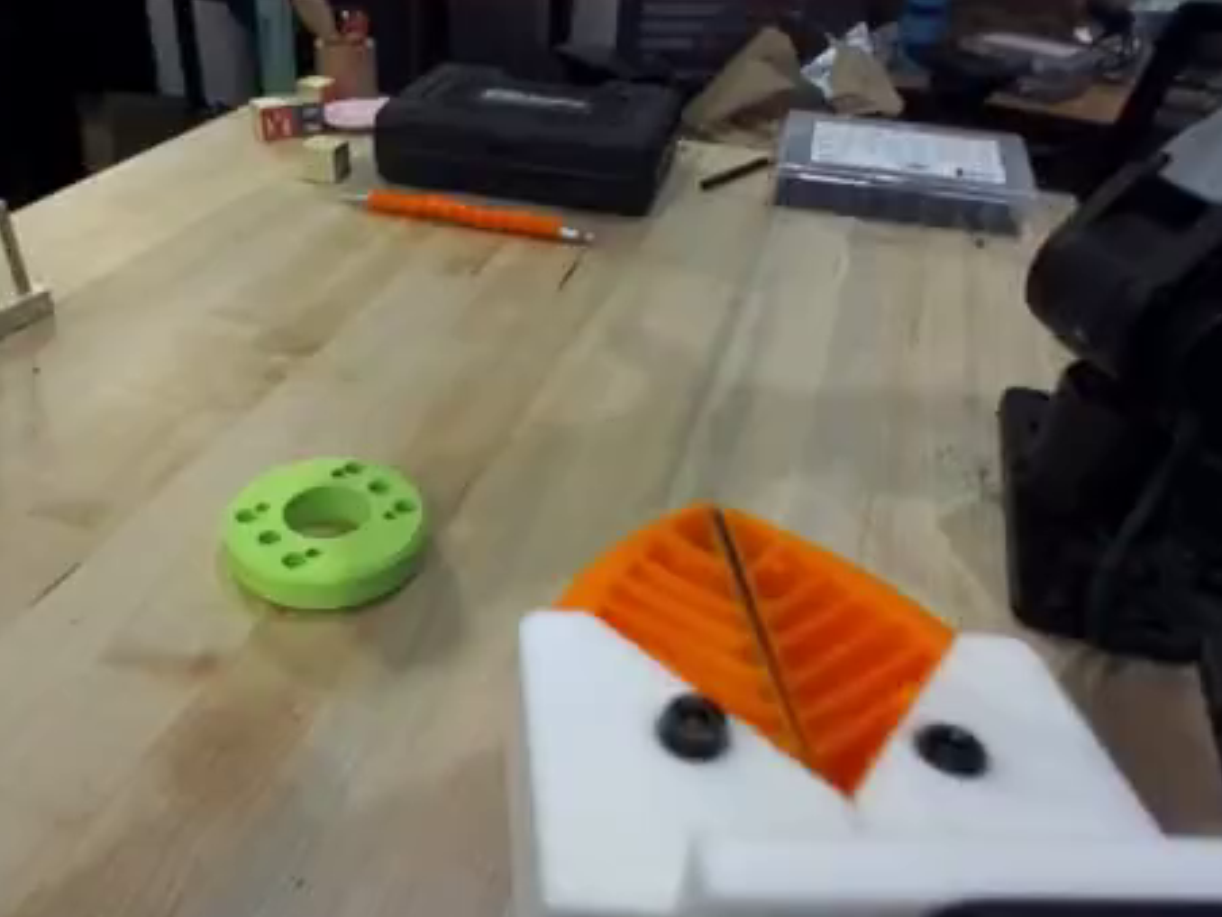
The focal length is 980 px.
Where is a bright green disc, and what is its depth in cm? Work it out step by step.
Location: (328, 518)
Edges: (223, 532), (423, 532)
Apparent span = 423 - 223 = 200 px
True span ~ 8.5 cm
Distance from the camera = focal length * true span / apparent span = 980 * 8.5 / 200 = 41.6 cm
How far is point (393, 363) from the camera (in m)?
0.583
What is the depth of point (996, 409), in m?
0.560
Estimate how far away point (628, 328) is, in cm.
62.7
